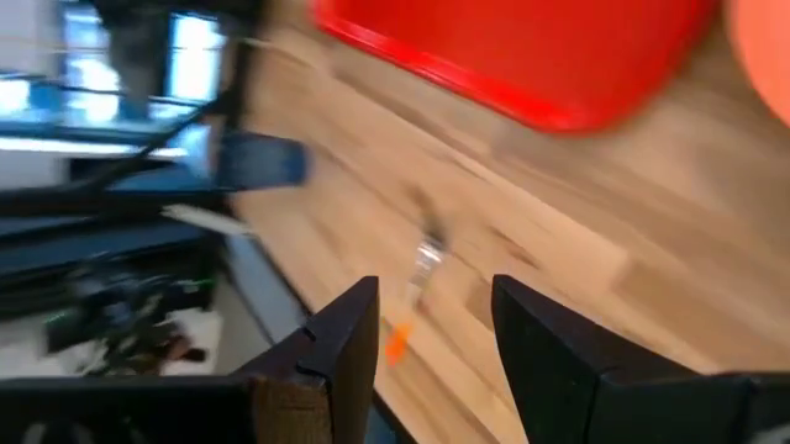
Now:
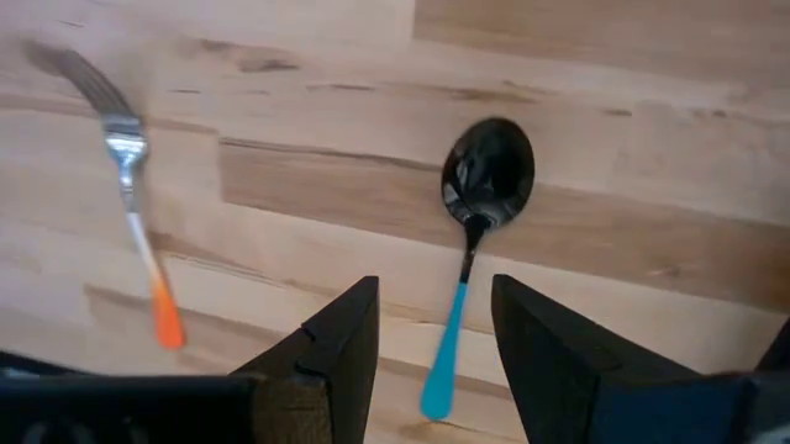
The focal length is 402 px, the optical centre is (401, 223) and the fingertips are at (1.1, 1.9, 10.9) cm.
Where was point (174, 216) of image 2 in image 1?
[434, 299]
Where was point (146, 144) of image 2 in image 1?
[442, 258]
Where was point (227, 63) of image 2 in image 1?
[502, 246]
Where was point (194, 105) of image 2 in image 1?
[474, 254]
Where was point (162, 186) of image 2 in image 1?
[437, 282]
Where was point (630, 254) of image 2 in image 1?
out of view
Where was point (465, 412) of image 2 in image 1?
out of view
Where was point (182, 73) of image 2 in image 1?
[476, 237]
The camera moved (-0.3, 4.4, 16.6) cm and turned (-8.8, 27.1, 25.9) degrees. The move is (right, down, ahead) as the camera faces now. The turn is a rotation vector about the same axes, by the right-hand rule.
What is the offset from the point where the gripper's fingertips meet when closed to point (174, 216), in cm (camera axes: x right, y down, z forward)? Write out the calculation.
Same point in image 1: (434, 299)
Lens distortion: small
With the camera's turn undone = (434, 299) rotated by (8.8, -27.1, -25.9) degrees = (261, 261)
Shift in x = 261 - 174 = 87 px
Pixels from centre = 261 - 401 = -140 px
Depth = (focal length × move right - pixels from centre × move ahead) / shift = (402 × (-0.3) - (-140) × 16.6) / 87 = (-120.6 - (-2324)) / 87 = 2203.4 / 87 = 25.3 cm
Right of the camera = (x - centre x) × depth / focal length = (174 - 401) × 25.3 / 402 = -14.3 cm
Down from the camera = (y - centre y) × depth / focal length = (216 - 223) × 25.3 / 402 = -0.4 cm
Offset = (right, down, depth) - fingertips = (-14.3, -0.4, 25.3) - (1.1, 1.9, 10.9) = (-15.4, -2.3, 14.4) cm
Would closing now pinch that exact spot? no
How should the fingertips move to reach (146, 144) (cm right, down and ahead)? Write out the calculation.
Same point in image 1: (442, 258)
Lens distortion: small
With the camera's turn undone = (442, 258) rotated by (8.8, -27.1, -25.9) degrees = (249, 220)
Shift in x = 249 - 146 = 103 px
Pixels from centre = 249 - 401 = -152 px
Depth = (focal length × move right - pixels from centre × move ahead) / shift = (402 × (-0.3) - (-152) × 16.6) / 103 = (-120.6 - (-2523.2)) / 103 = 2402.6 / 103 = 23.3 cm
Right of the camera ≈ -15.0 cm
Down from the camera ≈ -4.6 cm
Offset = (right, down, depth) - fingertips = (-15.0, -4.6, 23.3) - (1.1, 1.9, 10.9) = (-16.1, -6.5, 12.4) cm
Would closing now pinch that exact spot? no
